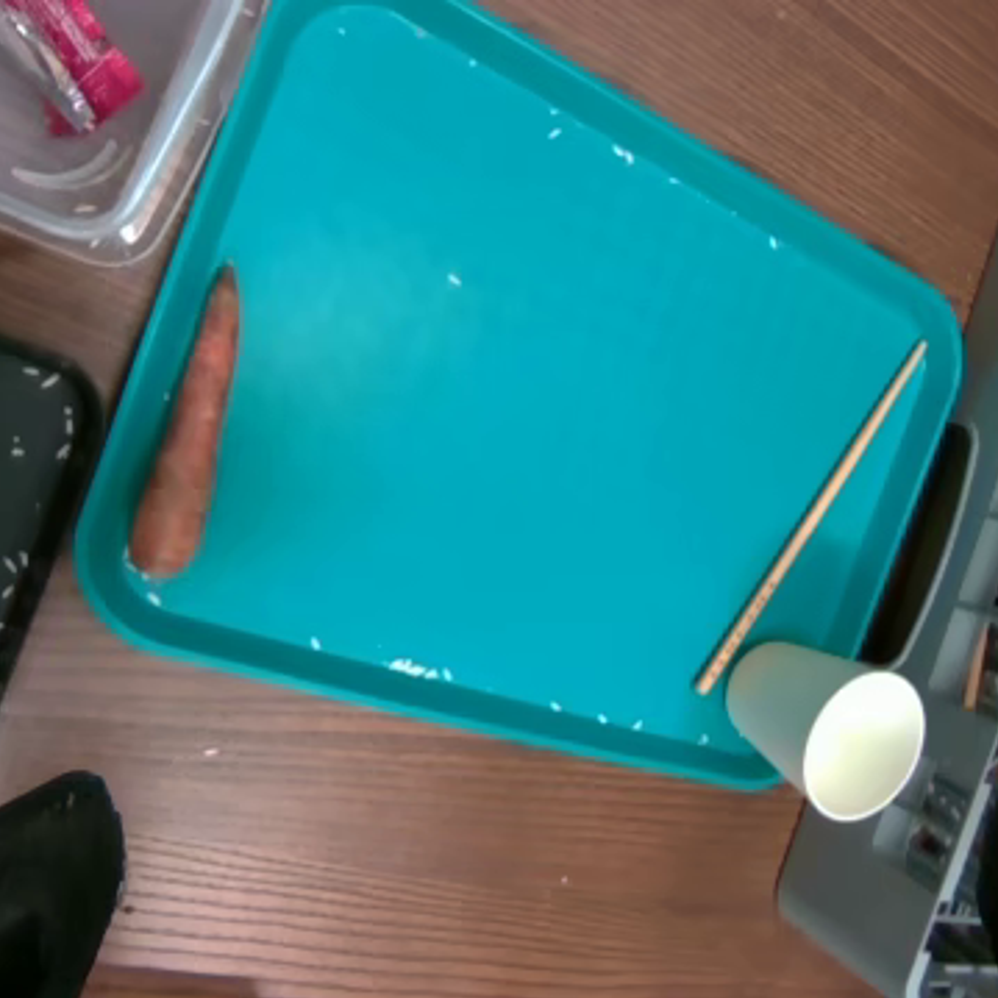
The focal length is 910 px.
What is the separation between the fingertips and the teal tray seen at (579, 343)?
About 0.362 meters from the teal tray seen at (579, 343).
